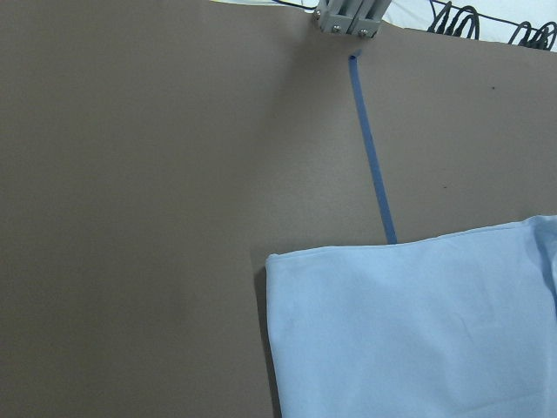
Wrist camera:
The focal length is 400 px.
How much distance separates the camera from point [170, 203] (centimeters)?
32.1 centimetres
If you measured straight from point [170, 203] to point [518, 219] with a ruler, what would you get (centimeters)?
34.1 centimetres
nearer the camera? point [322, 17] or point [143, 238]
point [143, 238]
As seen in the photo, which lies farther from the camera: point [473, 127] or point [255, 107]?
point [473, 127]
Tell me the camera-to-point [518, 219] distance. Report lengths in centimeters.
40.9 centimetres
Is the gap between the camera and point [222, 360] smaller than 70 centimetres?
yep
